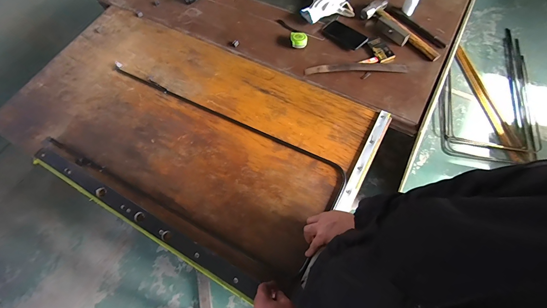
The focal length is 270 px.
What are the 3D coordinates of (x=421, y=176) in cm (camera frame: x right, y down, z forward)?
(82.2, 12.7, 147.7)

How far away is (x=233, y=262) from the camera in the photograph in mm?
679

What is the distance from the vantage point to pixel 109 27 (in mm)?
1058

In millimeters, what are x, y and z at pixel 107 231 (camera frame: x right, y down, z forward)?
(-926, 434, 1489)

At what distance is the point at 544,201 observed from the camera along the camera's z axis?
223 millimetres

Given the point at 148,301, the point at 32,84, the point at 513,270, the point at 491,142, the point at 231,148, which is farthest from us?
the point at 491,142

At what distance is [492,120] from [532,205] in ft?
5.813

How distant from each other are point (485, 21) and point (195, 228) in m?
2.437

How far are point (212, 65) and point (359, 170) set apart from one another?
612 mm

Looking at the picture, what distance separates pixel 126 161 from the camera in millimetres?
810

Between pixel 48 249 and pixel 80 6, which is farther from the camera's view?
pixel 80 6

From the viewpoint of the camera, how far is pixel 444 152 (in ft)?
5.088

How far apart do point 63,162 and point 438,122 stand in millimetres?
1844

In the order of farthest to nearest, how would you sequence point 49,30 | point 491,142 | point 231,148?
point 49,30 > point 491,142 > point 231,148

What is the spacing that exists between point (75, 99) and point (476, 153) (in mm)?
1946

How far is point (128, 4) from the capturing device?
110.5cm

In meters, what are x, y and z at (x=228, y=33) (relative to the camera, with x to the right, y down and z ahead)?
(-0.168, -0.443, 0.983)

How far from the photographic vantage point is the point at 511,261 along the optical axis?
0.641ft

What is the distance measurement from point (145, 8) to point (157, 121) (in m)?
0.561

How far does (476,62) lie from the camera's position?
1.774 m

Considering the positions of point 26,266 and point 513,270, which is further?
point 26,266

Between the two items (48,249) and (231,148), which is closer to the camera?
(231,148)

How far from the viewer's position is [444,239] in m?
0.251
